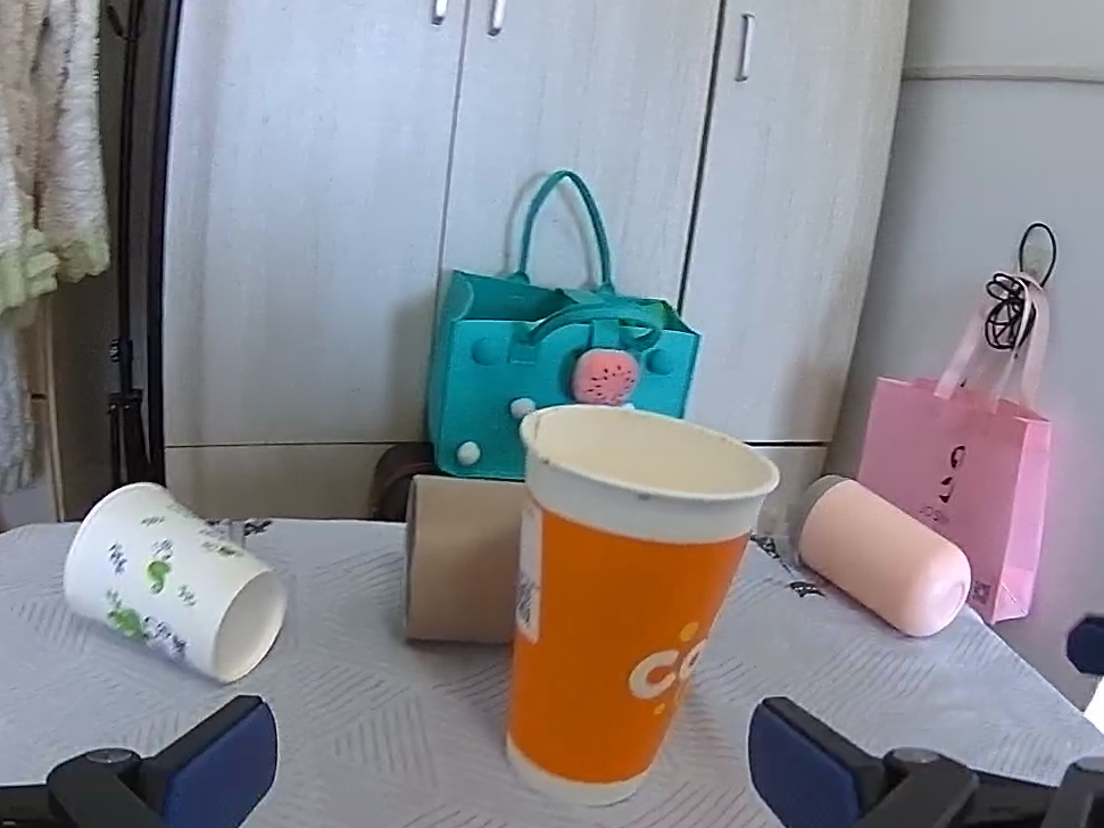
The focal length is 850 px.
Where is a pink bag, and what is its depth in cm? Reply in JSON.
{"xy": [957, 457], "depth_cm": 101.1}
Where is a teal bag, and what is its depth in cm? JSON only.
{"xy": [515, 344], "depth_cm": 91.1}
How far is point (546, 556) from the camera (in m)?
0.278
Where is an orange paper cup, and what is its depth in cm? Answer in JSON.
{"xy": [641, 508], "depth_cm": 25.4}
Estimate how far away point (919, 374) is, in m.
1.186
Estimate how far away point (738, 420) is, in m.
1.300
